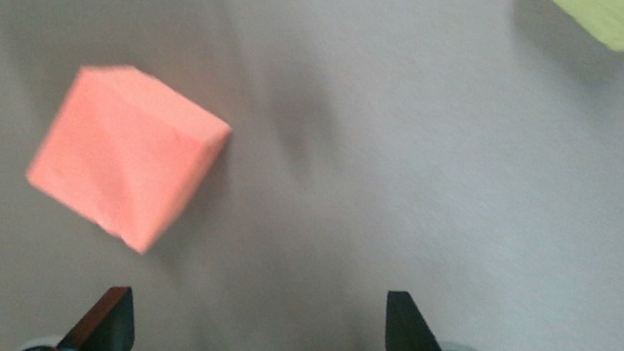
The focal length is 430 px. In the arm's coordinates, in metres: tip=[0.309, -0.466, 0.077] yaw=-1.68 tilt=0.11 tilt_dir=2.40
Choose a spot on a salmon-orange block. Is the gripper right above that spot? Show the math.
Salmon-orange block: at (128, 154)
Spot straight below the gripper: (279, 231)
Error right in the picture ≈ -0.060 m
Error up in the picture ≈ 0.057 m
Picture right, in the arm's axes = (cos(yaw), sin(yaw)) = (cos(-1.68), sin(-1.68)) = (-0.109, -0.994)
Picture up, in the arm's axes = (-sin(yaw), cos(yaw)) = (0.994, -0.109)
Move = error right × picture right + error up × picture up = -0.060 × (-0.109, -0.994) + 0.057 × (0.994, -0.109) = (0.063, 0.053) m
Target = tip + move = (0.309, -0.466) + (0.063, 0.053) = (0.372, -0.413) m
Length of the move = √(0.063² + 0.053²) = 0.082 m
Lined up (within 0.02 m)? 0.082 ≥ 0.02, so no
